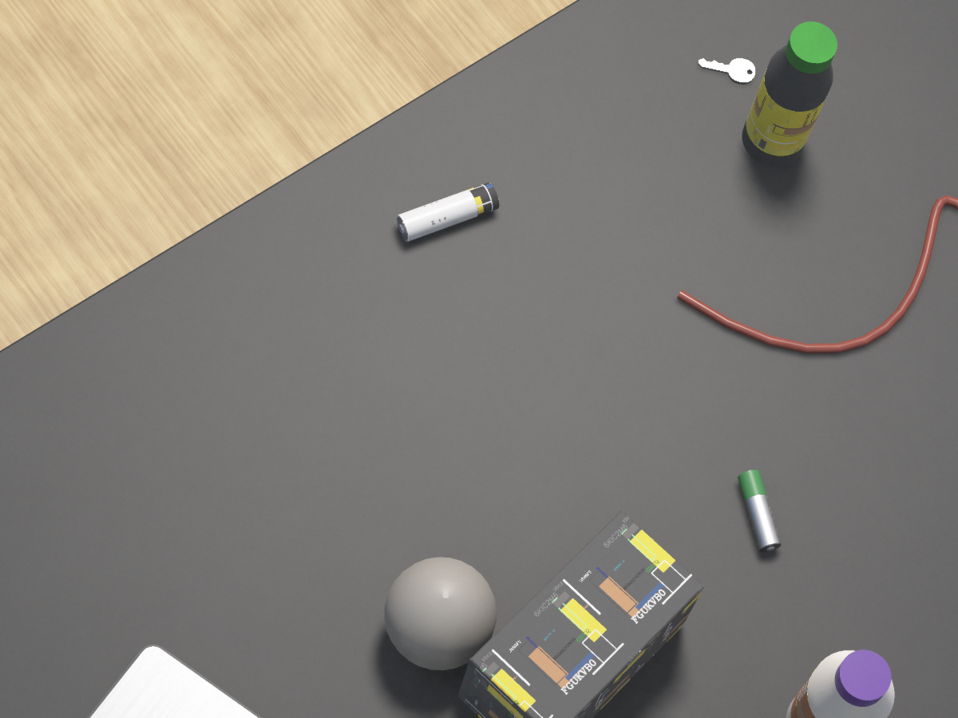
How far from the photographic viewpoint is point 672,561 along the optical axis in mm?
1546

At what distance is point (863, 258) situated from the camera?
1.73m

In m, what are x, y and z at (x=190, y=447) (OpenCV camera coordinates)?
(-0.178, 0.054, 1.624)

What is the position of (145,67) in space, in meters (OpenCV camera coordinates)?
(-0.314, -0.275, 2.481)

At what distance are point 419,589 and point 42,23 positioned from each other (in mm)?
1120

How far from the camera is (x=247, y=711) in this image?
154.8 centimetres

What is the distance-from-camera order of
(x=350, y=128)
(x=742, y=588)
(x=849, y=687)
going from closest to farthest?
(x=849, y=687)
(x=742, y=588)
(x=350, y=128)

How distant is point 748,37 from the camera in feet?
5.86

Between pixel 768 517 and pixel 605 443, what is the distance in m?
0.11

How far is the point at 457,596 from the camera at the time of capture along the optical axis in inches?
60.34

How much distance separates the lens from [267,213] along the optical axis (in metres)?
1.70

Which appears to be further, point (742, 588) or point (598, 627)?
point (742, 588)

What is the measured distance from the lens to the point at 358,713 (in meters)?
1.57

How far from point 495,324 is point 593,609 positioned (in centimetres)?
23.2

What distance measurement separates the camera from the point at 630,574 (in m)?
1.54

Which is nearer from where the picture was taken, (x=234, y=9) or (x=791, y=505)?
(x=791, y=505)

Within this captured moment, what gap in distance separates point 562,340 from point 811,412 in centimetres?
16.5
